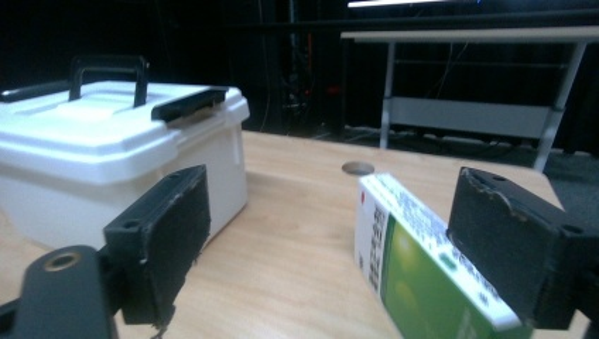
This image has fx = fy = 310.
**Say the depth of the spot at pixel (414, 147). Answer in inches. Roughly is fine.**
76 in from the camera.

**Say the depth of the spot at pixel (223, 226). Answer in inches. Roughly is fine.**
14 in from the camera.

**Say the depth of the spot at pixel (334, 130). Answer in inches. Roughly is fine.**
80 in from the camera.

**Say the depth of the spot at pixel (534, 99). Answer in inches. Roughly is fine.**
62 in from the camera.

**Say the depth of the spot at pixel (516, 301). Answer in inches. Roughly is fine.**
3 in from the camera.

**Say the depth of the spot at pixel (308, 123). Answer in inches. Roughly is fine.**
84 in from the camera.

